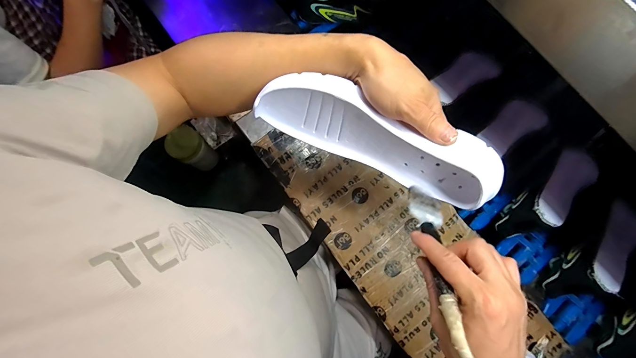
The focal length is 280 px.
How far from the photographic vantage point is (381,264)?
1.767 feet

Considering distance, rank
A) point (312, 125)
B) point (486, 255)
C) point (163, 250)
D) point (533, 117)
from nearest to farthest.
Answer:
1. point (163, 250)
2. point (486, 255)
3. point (312, 125)
4. point (533, 117)

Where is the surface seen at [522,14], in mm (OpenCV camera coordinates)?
(258, -207, 360)

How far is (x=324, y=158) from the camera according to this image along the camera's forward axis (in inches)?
22.67

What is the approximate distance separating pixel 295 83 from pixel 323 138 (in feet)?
0.304

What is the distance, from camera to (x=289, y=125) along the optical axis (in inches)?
14.04

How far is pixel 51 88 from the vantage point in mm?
220

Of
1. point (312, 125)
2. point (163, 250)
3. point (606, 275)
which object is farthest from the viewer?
point (606, 275)

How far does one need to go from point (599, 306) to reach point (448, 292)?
0.555 meters

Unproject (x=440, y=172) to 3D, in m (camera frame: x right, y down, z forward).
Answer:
(0.146, -0.008, 0.341)

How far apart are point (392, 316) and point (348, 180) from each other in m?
0.265

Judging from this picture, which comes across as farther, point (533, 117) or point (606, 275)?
point (533, 117)

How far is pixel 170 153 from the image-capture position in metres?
0.614

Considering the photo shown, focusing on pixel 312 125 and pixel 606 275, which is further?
pixel 606 275

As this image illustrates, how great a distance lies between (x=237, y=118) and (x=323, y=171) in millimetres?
210

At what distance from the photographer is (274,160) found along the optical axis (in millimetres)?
573

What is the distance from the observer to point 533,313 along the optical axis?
54.0cm

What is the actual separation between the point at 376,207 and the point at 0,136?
19.64 inches

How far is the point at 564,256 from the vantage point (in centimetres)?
55.3

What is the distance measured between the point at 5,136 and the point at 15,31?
0.545 m

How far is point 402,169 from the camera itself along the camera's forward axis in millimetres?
360

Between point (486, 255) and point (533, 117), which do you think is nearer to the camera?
point (486, 255)

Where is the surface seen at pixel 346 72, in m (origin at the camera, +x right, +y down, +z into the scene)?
(0.029, -0.108, 0.290)
